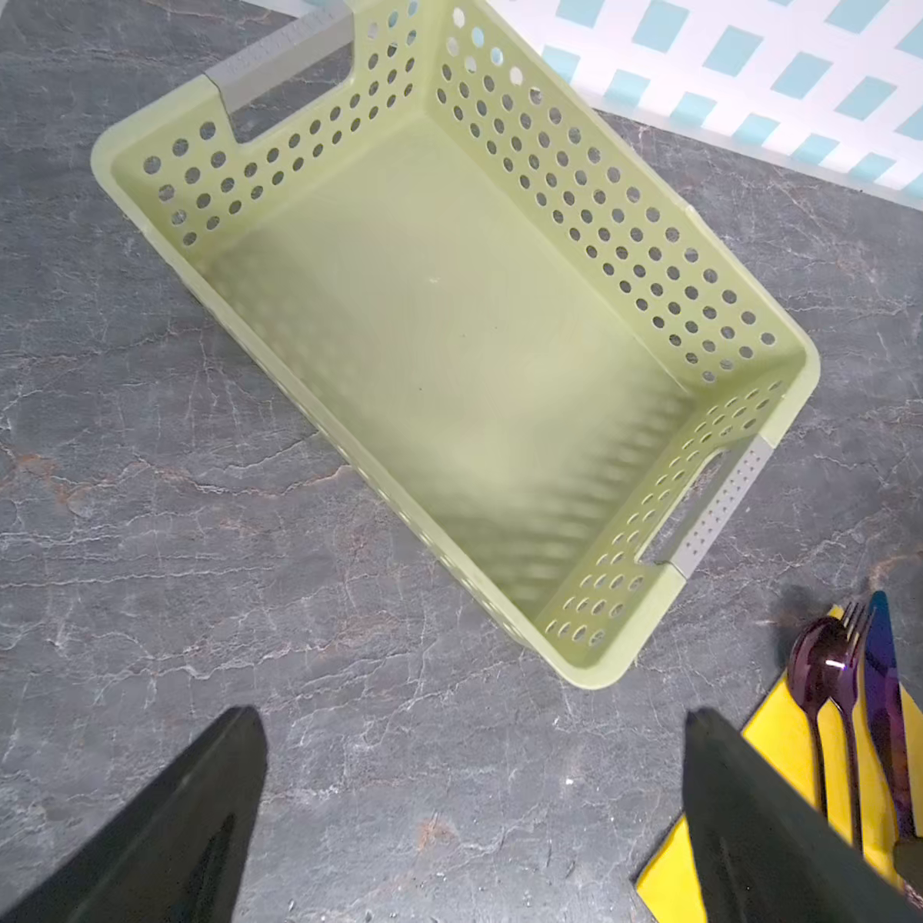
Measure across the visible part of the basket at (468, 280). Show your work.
Real size: about 29.4 cm
Opposite edges: (251, 46), (711, 541)
Size in the image = sqrt((711 - 251)^2 + (541 - 46)^2) = 676 px
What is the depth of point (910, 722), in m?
0.32
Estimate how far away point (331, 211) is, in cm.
31.6
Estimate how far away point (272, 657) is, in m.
0.25
